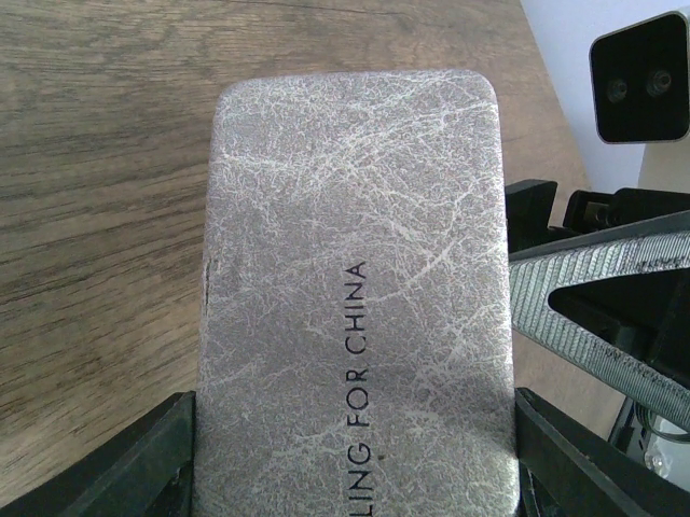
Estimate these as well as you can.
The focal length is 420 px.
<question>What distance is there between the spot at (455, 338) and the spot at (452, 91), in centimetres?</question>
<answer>5.3 cm</answer>
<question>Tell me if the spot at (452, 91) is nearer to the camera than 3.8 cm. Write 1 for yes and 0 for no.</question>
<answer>0</answer>
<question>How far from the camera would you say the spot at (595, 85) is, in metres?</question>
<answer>0.168 m</answer>
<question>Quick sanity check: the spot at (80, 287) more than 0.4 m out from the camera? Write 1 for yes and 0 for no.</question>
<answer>0</answer>
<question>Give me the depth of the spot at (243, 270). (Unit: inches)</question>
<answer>3.5 in</answer>
